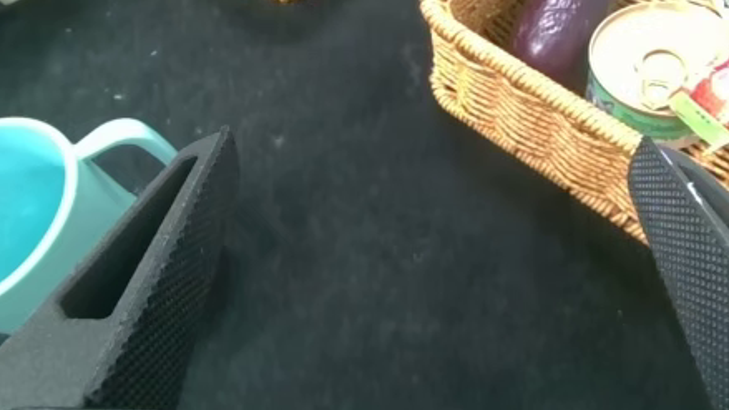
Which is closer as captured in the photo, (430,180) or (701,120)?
(701,120)

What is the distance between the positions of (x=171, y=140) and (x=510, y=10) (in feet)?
0.692

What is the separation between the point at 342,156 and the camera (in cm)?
29.4

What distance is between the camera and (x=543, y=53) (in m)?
0.252

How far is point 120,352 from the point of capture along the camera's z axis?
76 millimetres

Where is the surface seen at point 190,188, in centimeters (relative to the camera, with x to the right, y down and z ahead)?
(-3.2, -0.3, 10.3)

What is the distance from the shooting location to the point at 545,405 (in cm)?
22.6

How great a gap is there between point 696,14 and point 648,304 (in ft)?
0.456

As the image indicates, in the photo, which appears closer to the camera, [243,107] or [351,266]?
[351,266]

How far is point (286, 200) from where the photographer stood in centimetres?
28.9

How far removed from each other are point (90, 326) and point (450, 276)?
19.5cm

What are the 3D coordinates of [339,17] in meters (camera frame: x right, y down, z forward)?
(-0.015, -0.118, 0.336)

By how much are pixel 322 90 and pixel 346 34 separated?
4.3 cm

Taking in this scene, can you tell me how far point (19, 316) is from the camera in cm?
20.1

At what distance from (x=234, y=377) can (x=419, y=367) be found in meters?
0.086

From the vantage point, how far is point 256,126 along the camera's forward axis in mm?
312

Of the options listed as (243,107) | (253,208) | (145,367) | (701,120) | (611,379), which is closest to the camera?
(145,367)

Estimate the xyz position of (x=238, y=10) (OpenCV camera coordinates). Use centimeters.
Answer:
(-8.3, -12.8, 35.4)

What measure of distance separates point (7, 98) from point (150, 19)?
10.4 centimetres

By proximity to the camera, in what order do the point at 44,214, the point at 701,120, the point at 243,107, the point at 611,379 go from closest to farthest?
the point at 701,120 → the point at 611,379 → the point at 44,214 → the point at 243,107

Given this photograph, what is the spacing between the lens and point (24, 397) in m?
0.070

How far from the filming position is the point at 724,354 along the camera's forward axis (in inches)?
3.41

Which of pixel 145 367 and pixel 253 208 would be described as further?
pixel 253 208
